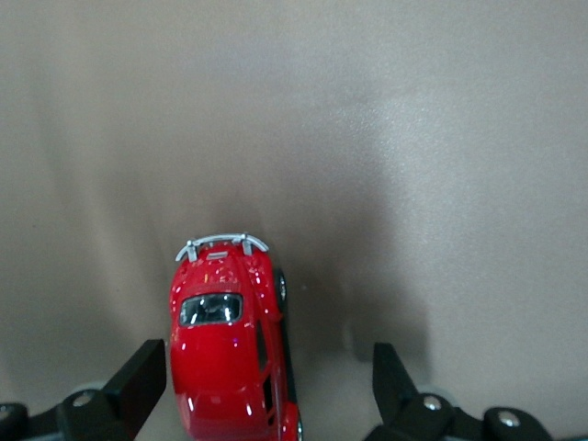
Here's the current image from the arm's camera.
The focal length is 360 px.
- Which way should the end effector shift to line up with the red toy car at 231,363, left or right? Answer in a sentence.
- Measured against the claw, the red toy car at 231,363 lies left.
